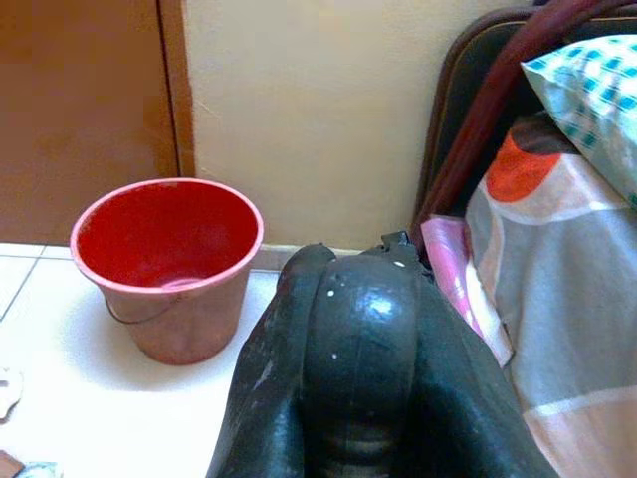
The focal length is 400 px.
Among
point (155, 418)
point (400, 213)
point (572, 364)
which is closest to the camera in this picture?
point (572, 364)

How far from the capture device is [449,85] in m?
0.64

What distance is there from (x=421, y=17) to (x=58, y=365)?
881 mm

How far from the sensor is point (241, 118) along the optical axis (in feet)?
2.38

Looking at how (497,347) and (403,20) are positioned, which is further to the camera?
(403,20)

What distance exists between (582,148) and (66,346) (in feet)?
3.00

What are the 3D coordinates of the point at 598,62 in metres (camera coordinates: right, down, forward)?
(0.309, -0.190, 0.449)

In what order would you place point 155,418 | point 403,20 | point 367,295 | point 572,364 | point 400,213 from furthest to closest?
point 400,213
point 155,418
point 403,20
point 572,364
point 367,295

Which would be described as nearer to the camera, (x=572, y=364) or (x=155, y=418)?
(x=572, y=364)

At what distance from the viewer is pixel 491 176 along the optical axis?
59.7 centimetres

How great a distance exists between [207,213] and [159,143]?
15.7 cm

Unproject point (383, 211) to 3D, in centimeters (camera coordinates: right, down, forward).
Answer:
(13.8, -4.8, 87.9)

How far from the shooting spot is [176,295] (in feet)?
2.03

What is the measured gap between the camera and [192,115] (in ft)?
2.37

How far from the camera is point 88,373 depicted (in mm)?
761

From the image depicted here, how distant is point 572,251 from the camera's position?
17.18 inches

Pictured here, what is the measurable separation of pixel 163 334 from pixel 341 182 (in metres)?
0.44

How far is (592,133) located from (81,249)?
717 mm

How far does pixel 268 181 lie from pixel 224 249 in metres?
0.16

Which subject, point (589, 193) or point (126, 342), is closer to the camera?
point (589, 193)

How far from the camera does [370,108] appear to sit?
71.3 cm

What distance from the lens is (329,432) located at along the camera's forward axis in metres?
0.06

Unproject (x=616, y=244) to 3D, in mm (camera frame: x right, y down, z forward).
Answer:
(291, 10, 397)
